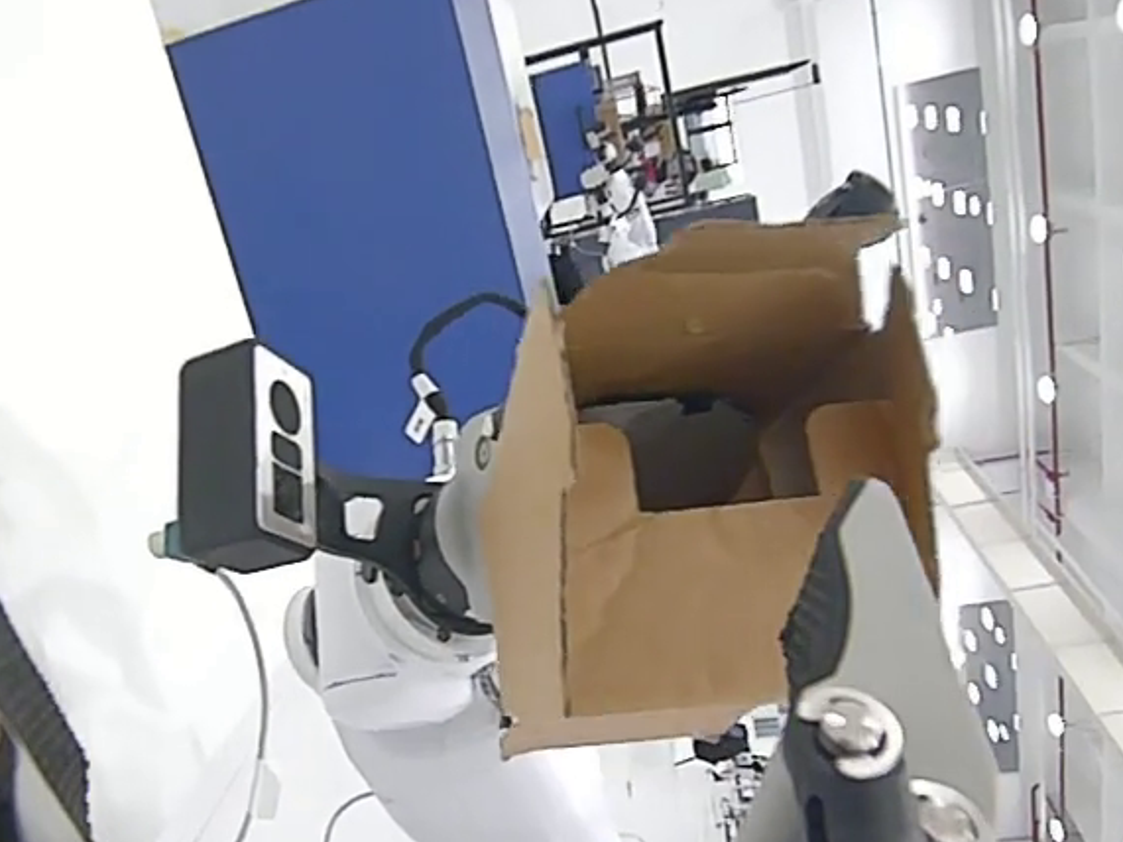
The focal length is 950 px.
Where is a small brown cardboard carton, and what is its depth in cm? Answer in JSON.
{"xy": [644, 532], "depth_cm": 19.5}
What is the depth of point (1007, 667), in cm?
674.3
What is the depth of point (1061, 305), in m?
6.66
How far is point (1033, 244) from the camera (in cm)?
661.9
